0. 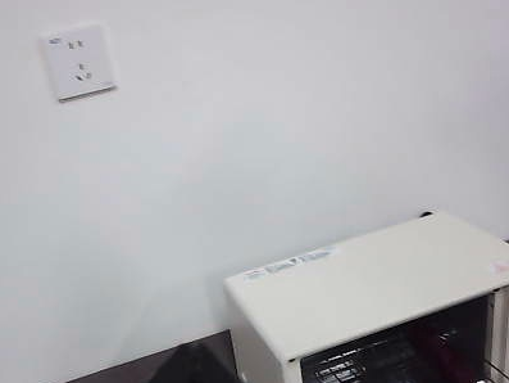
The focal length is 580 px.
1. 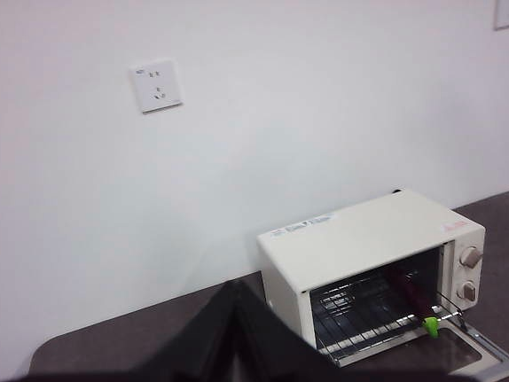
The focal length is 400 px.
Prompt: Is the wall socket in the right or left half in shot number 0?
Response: Left.

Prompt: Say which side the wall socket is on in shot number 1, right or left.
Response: Left.

